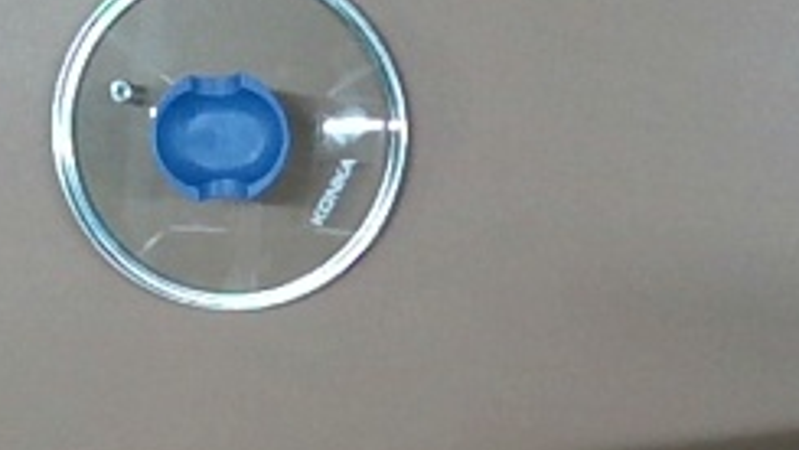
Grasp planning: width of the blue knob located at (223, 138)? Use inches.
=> 2.4
